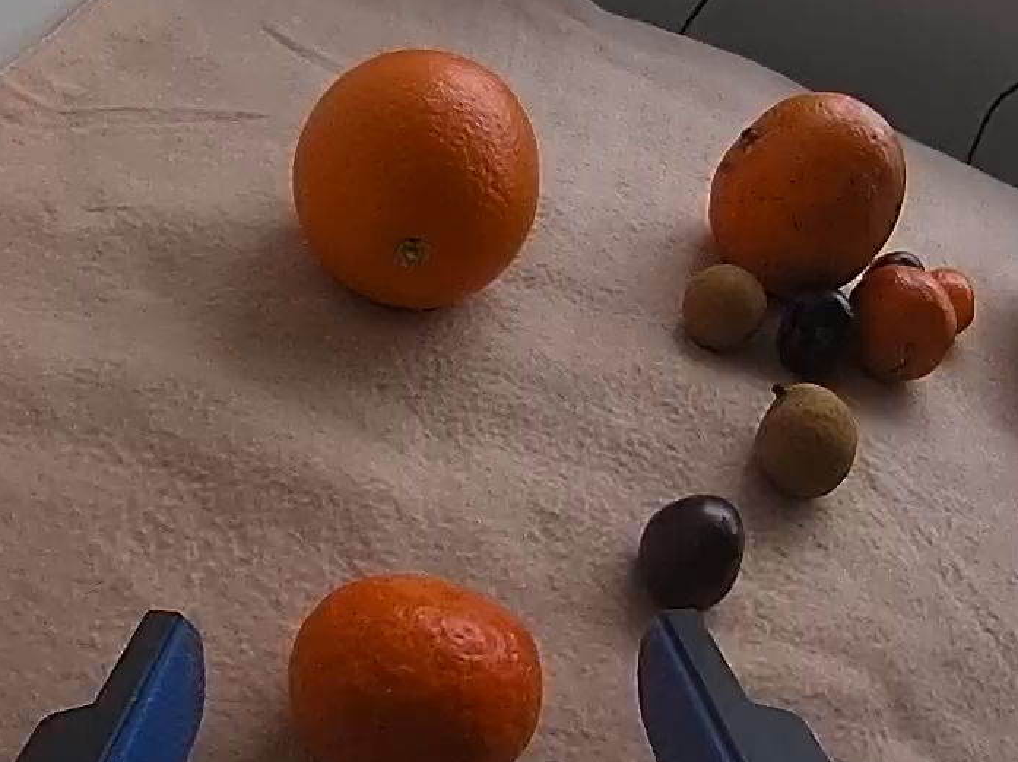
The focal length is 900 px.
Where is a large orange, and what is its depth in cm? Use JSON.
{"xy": [419, 146], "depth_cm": 19.7}
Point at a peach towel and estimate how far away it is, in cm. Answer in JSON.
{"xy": [62, 383], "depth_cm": 18.6}
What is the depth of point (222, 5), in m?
0.33
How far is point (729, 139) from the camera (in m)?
0.35
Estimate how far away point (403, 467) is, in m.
0.19
